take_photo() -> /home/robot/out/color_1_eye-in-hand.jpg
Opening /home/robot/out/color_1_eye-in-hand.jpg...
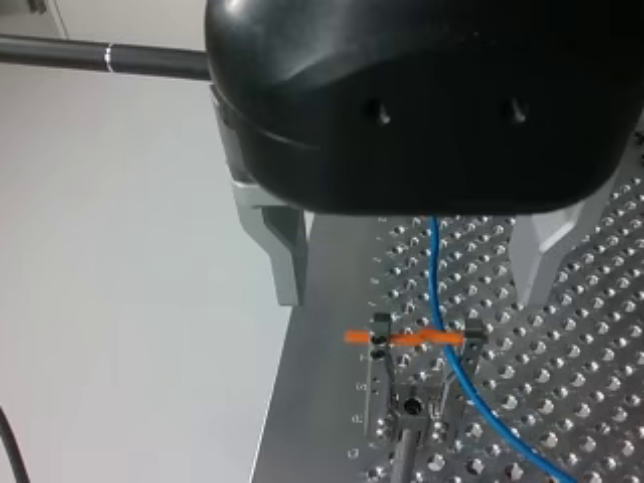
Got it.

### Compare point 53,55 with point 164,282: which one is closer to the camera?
Point 164,282

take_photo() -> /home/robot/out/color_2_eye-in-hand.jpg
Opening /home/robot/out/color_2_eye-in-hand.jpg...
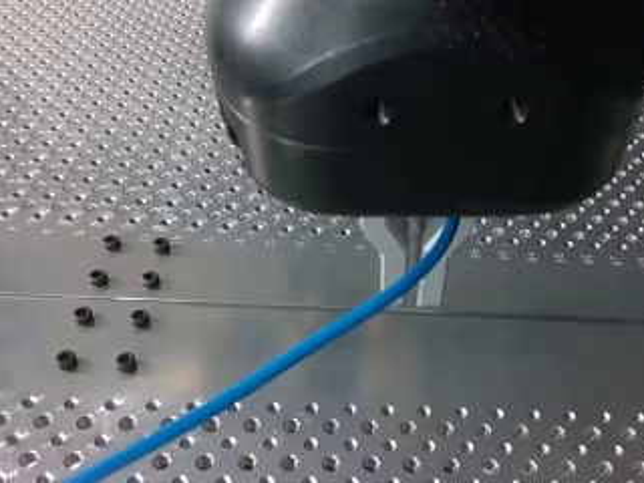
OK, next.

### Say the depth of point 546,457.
About 30.4 cm

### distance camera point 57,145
About 47.1 cm

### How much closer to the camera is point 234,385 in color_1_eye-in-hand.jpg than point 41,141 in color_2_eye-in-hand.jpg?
9.5 cm

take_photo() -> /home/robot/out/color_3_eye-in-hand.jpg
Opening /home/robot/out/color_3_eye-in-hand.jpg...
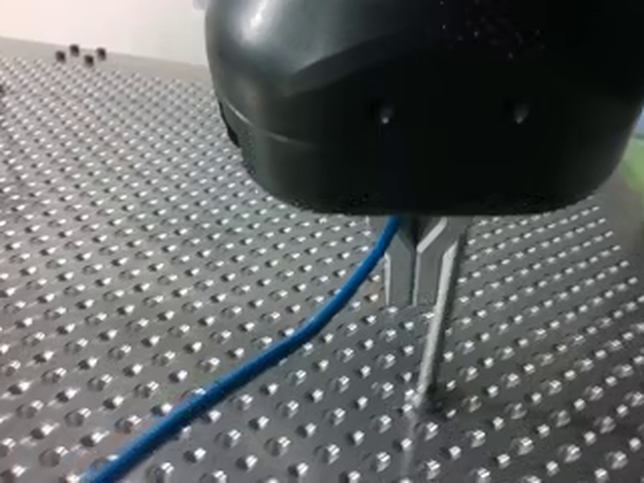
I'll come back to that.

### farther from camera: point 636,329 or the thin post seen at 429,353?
Point 636,329

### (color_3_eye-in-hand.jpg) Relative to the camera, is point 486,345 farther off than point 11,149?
No

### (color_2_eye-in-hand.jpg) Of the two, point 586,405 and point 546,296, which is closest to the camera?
Point 586,405

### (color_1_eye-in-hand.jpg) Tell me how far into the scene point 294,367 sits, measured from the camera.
About 35.4 cm

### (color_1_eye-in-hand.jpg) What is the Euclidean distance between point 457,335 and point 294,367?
About 19.5 cm

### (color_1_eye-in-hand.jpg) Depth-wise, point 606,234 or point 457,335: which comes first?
Point 457,335

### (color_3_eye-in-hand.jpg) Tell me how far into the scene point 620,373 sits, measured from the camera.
About 29.9 cm

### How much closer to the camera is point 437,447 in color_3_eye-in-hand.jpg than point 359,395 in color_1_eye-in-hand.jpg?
9.2 cm

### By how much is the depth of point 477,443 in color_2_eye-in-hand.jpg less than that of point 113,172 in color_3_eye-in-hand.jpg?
14.2 cm

